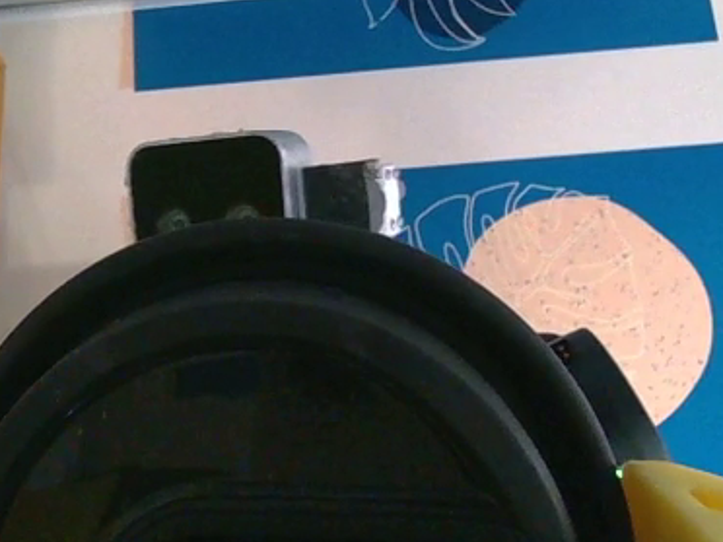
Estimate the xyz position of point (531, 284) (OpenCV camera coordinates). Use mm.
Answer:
(165, 12, 771)

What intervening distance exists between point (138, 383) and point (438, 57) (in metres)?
0.773

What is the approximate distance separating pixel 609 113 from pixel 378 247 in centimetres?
77.2

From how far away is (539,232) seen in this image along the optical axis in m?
0.781

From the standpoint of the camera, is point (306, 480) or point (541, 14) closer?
point (306, 480)

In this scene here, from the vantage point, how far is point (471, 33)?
2.672 feet

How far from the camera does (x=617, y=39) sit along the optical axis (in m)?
0.818

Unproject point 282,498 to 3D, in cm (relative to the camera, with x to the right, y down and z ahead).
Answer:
(-0.8, 2.3, 7.9)

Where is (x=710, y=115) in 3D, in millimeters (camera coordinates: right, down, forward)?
(355, -160, 809)

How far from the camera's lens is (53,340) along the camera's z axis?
90 mm

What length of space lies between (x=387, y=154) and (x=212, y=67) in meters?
0.210

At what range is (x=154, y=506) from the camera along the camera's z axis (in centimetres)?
7.9

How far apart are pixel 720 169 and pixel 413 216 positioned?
0.313 meters

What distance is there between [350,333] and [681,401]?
75.0cm

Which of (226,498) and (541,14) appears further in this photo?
(541,14)

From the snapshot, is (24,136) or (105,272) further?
(24,136)

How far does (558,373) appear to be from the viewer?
93 mm

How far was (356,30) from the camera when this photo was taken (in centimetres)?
81.1

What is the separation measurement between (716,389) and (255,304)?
771 millimetres

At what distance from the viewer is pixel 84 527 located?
0.079 meters

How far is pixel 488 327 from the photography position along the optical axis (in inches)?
3.67
